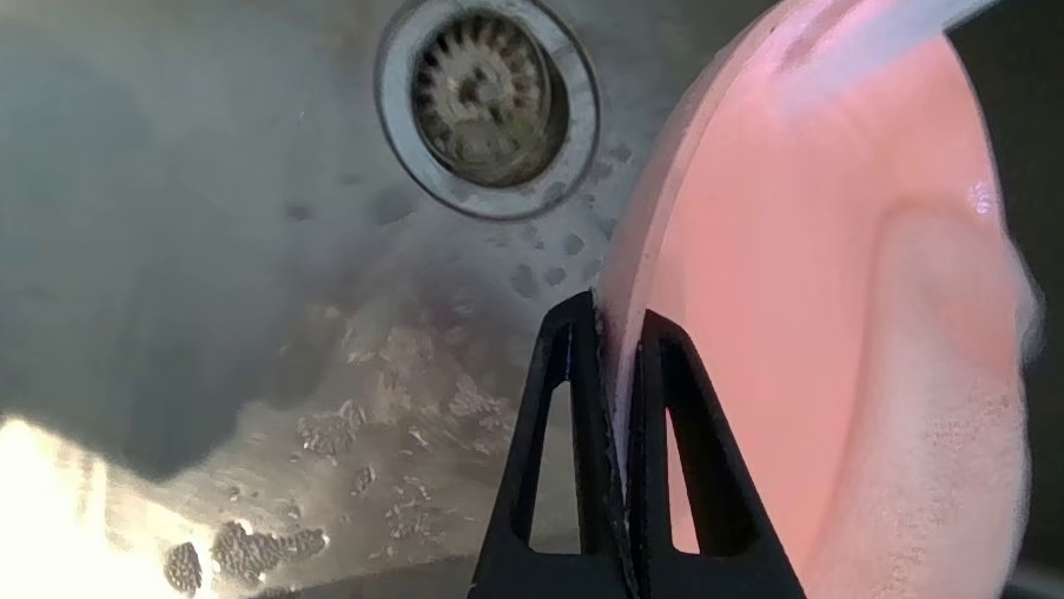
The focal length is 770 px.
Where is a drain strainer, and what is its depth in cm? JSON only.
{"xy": [486, 80], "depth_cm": 38.1}
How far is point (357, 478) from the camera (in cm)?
34.5
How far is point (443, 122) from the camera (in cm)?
37.4
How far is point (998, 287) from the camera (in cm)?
20.9
